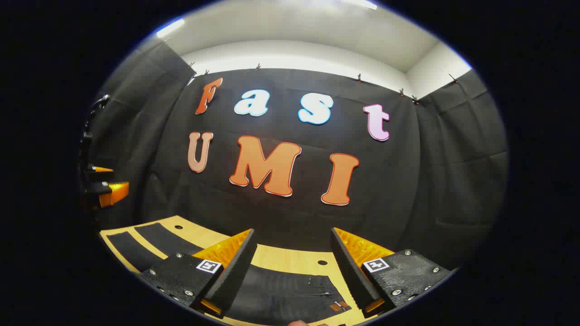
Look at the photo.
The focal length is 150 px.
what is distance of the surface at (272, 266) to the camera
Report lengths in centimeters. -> 51.9
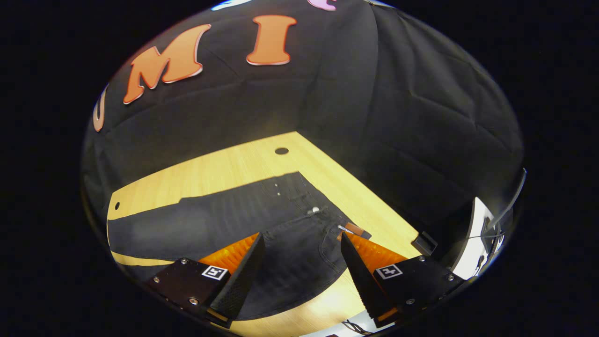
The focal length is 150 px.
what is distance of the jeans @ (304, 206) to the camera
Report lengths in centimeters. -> 36.7
